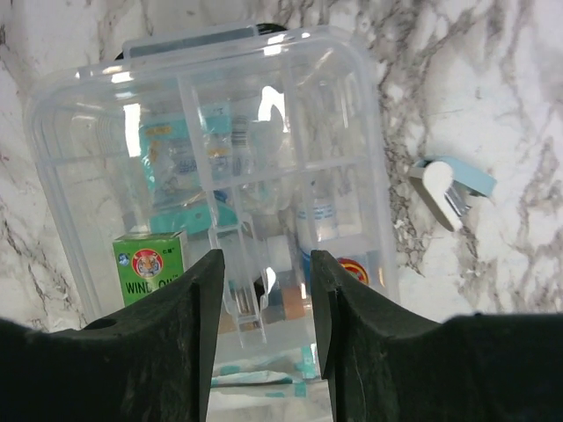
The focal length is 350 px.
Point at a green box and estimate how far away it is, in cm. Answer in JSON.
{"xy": [151, 261], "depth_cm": 17.0}
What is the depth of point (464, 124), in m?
0.29
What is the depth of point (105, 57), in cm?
26.3
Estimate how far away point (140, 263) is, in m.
0.17
